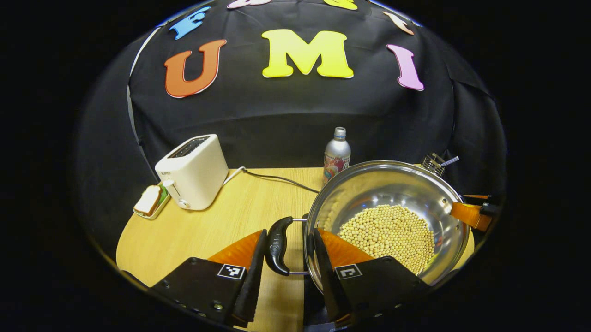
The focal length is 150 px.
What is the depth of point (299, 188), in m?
0.392
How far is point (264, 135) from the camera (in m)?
0.533
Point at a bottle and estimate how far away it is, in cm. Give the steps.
Pixel: (335, 154)
Opposite edges: (324, 154), (350, 156)
Size in the image = sqrt((350 - 324)**2 + (156 - 154)**2) = 26 px
Real size ~ 5.7 cm
Depth = focal length * real size / size in the image = 150 * 5.7 / 26 = 32.9 cm
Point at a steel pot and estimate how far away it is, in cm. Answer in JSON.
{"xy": [388, 184], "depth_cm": 22.3}
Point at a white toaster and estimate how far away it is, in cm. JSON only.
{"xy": [194, 170], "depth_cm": 27.6}
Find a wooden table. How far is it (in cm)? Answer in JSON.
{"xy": [207, 230], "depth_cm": 26.5}
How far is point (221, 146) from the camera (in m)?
0.539
